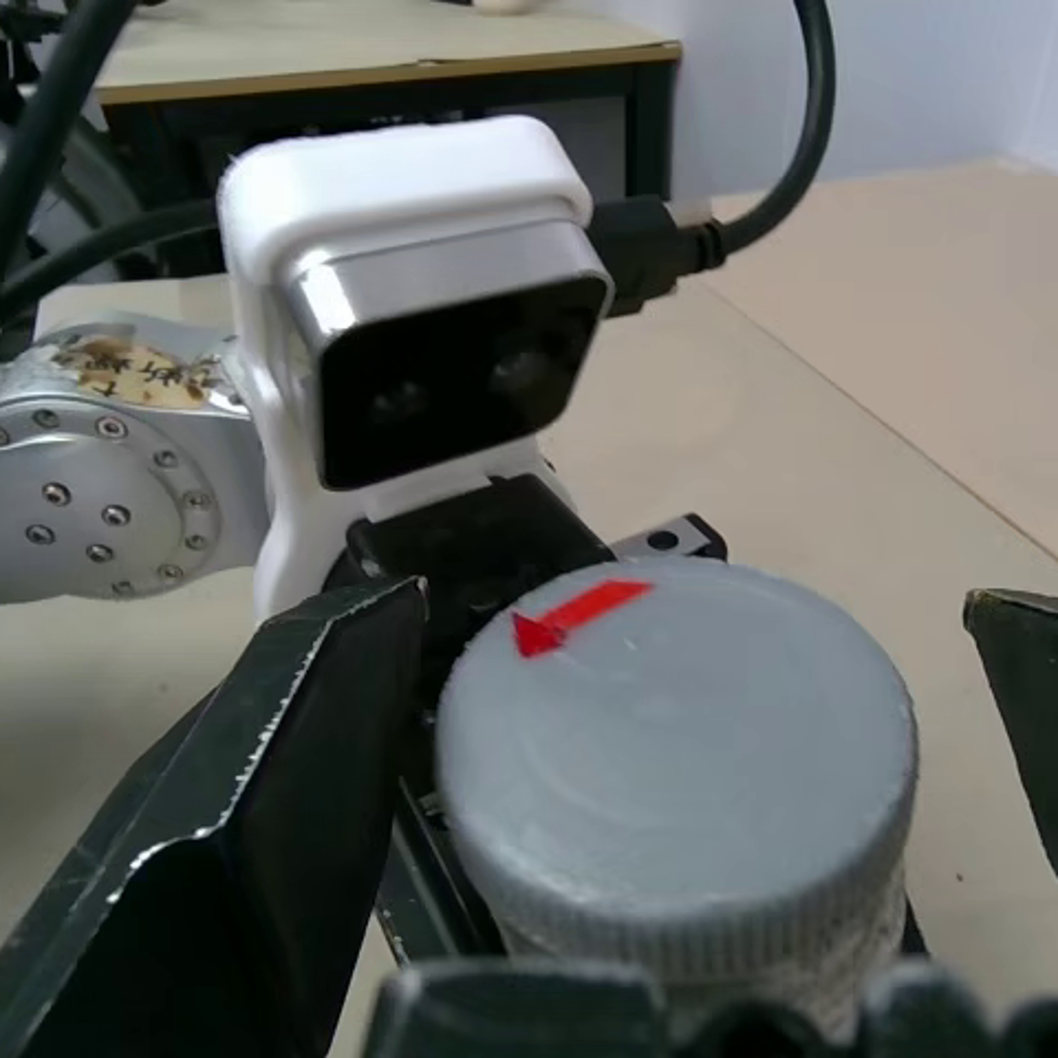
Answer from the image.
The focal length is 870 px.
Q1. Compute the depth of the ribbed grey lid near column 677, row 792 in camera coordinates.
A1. The camera is 2.8 in from the ribbed grey lid near column 677, row 792.

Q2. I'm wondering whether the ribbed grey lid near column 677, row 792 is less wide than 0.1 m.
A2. Yes.

